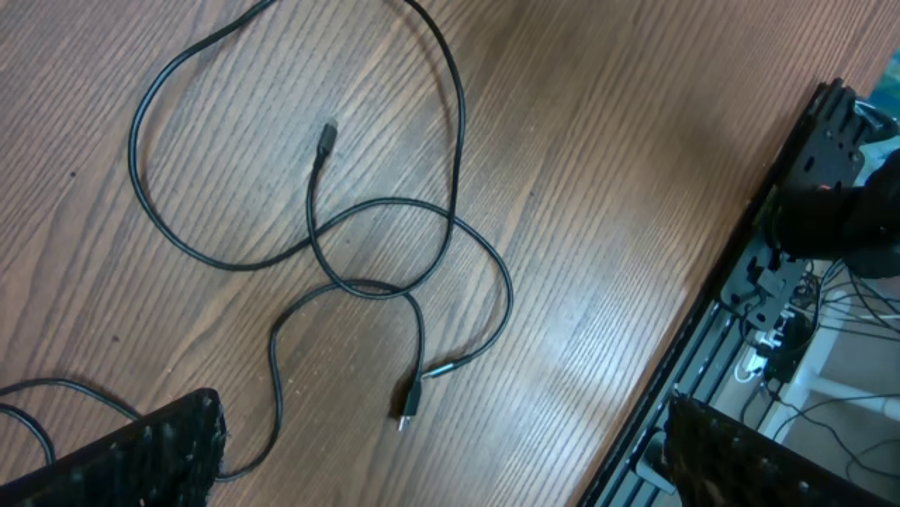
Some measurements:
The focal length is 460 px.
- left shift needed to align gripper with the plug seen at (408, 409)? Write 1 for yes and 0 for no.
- 1
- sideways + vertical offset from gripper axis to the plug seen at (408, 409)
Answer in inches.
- 1.4 inches left, 8.0 inches down
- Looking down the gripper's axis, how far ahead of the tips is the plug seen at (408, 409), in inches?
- Approximately 8.2 inches
